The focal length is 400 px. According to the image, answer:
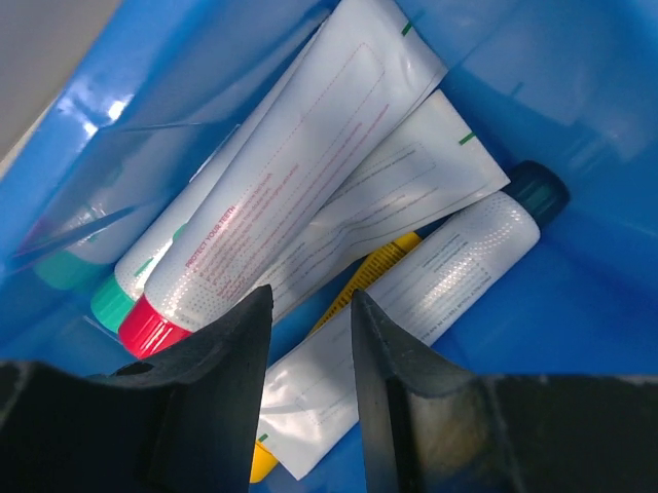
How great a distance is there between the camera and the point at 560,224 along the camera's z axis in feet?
0.543

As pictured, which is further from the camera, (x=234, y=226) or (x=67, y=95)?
(x=234, y=226)

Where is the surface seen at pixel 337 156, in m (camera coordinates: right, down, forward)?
(0.004, -0.034, 0.149)

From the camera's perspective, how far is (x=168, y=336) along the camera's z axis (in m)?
0.147

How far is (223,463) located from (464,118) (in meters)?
0.157

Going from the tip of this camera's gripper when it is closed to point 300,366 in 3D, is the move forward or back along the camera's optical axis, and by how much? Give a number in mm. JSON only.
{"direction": "forward", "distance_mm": 26}

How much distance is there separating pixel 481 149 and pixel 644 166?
0.210 feet

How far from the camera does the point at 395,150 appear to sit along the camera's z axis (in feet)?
0.530

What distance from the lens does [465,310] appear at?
16.8 centimetres

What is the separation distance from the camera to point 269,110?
14.6 centimetres

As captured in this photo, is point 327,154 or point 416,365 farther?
point 327,154

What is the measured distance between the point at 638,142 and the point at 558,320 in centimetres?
6.7

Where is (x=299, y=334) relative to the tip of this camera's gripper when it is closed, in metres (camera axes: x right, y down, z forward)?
(-0.008, 0.025, 0.050)

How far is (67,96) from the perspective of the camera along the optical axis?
0.071 metres

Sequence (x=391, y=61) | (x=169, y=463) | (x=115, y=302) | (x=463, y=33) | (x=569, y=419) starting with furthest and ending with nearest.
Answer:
1. (x=115, y=302)
2. (x=391, y=61)
3. (x=463, y=33)
4. (x=169, y=463)
5. (x=569, y=419)

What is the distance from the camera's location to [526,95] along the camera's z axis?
12.5 centimetres

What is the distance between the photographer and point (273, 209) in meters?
0.146

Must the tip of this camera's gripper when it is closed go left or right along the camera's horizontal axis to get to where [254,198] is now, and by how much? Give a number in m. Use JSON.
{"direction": "left", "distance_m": 0.020}

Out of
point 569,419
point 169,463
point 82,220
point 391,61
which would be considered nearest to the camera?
point 569,419

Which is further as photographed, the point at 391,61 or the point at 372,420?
the point at 391,61

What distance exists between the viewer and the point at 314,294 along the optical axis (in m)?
0.192

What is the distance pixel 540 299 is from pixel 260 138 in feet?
0.398

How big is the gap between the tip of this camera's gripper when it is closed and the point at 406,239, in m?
0.055

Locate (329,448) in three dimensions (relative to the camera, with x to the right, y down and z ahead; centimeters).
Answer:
(0.1, 9.1, 18.2)

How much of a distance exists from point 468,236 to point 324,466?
124 mm

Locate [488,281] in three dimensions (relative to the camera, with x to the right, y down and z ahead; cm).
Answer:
(6.6, 1.3, 16.4)

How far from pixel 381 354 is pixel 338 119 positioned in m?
0.092
